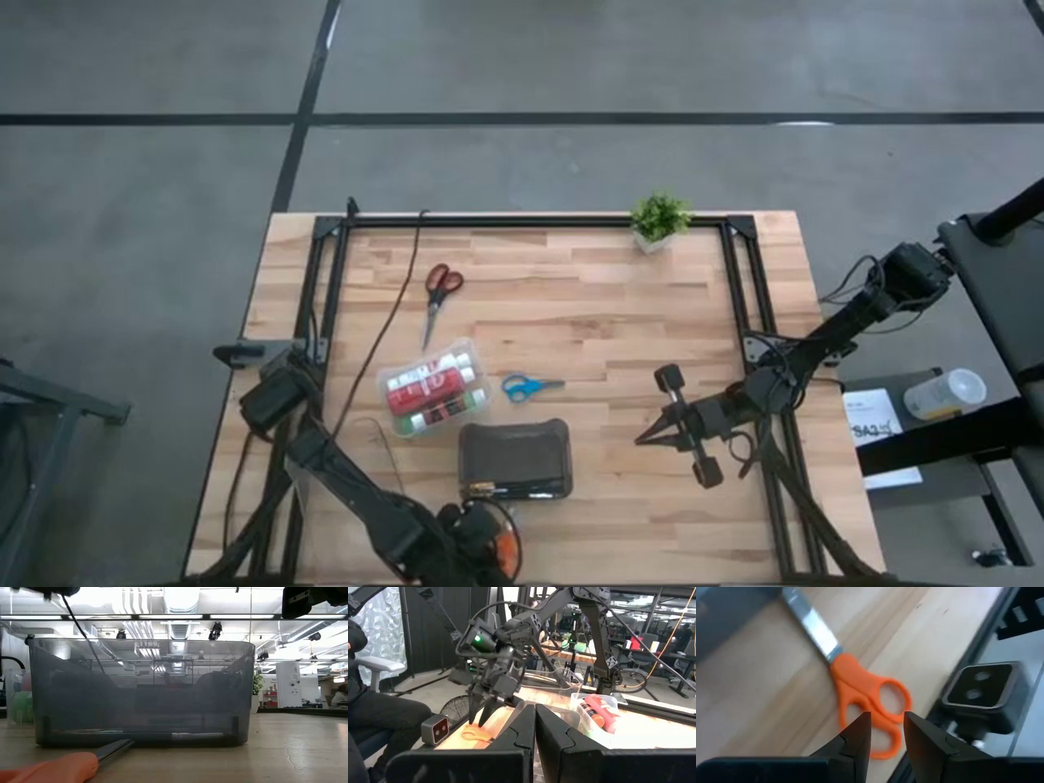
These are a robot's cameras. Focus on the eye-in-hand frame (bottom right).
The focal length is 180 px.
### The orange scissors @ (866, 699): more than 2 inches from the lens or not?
Yes

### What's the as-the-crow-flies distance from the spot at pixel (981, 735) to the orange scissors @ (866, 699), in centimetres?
Estimated: 8.2 centimetres.

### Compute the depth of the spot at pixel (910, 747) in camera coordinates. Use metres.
I'd say 0.093 metres.

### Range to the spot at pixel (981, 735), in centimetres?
The depth is 11.9 centimetres.

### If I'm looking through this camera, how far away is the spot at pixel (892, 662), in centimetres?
Estimated at 13.7 centimetres.

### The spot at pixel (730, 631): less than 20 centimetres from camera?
Yes

